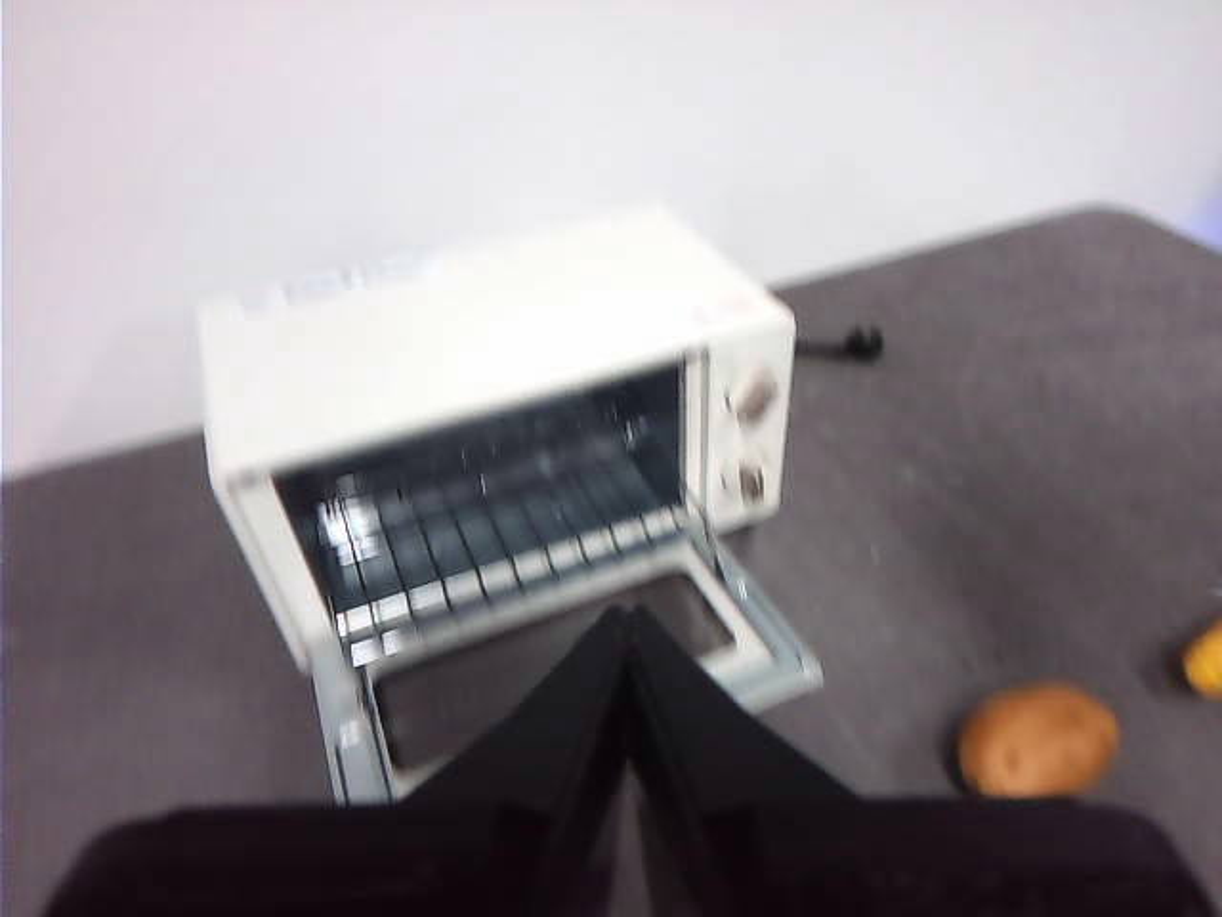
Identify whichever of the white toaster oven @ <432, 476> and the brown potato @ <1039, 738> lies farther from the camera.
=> The white toaster oven.
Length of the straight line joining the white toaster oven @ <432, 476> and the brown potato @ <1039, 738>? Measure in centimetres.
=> 45.9 cm.
